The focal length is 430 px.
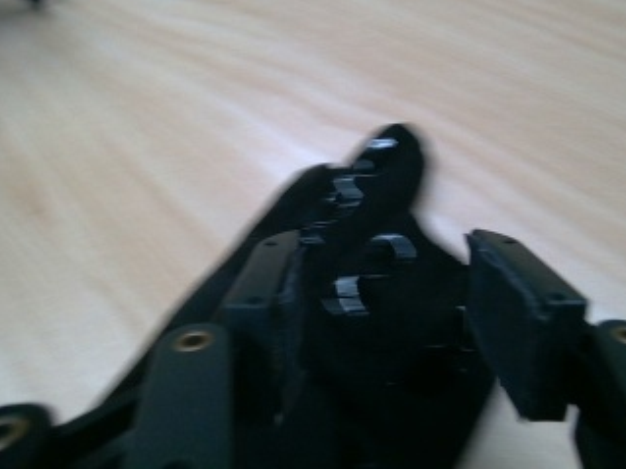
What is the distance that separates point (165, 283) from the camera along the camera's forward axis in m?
0.156

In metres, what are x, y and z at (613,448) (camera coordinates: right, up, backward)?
(0.041, -0.029, -0.054)

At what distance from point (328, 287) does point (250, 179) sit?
6.6cm

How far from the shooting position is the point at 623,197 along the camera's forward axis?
14.6 centimetres

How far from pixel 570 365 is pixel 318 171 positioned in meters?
0.117

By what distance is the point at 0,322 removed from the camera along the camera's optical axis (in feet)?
0.516

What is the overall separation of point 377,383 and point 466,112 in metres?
0.125

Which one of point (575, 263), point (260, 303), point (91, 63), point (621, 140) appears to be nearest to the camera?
point (260, 303)

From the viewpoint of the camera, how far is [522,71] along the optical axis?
0.601 feet

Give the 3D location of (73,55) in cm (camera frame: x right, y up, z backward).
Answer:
(-12.5, 9.4, -23.3)

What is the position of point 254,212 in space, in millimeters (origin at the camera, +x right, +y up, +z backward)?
(-22, 8, -165)

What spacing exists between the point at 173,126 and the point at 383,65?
100 mm

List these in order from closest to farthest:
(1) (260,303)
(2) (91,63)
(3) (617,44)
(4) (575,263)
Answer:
(1) (260,303), (4) (575,263), (3) (617,44), (2) (91,63)

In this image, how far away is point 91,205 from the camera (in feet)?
0.586

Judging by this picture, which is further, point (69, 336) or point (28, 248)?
point (28, 248)

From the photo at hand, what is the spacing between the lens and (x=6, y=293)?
0.535 feet

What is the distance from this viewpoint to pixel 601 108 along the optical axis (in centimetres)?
16.7

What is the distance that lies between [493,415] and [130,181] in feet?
0.522

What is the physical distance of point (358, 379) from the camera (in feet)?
0.340

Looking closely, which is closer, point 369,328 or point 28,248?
point 369,328

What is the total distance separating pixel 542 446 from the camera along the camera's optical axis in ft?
0.371

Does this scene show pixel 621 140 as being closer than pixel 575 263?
No

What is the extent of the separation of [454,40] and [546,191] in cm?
9.3
